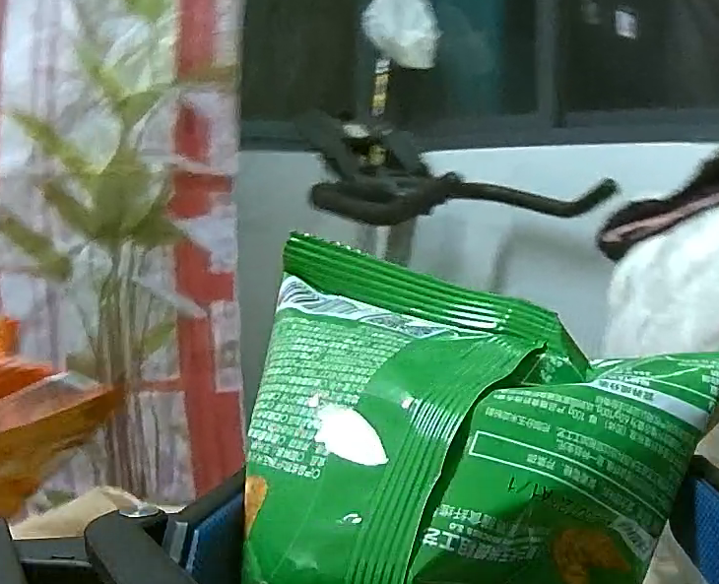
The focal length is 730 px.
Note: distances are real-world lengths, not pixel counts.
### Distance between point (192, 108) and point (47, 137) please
Roughly 25 centimetres.

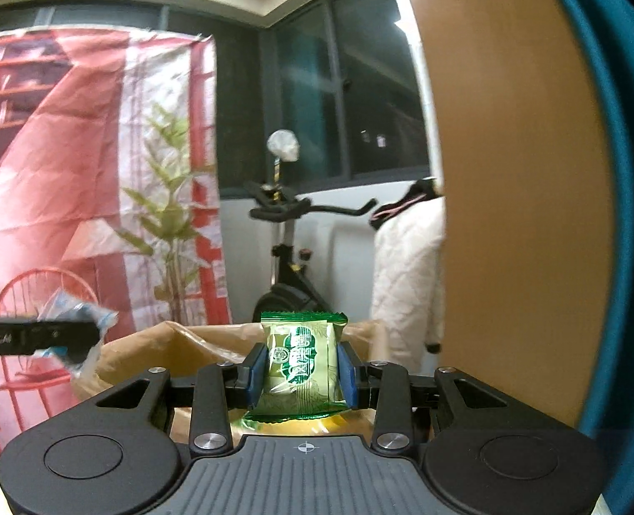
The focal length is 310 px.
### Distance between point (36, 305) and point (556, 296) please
Roughly 134 centimetres.

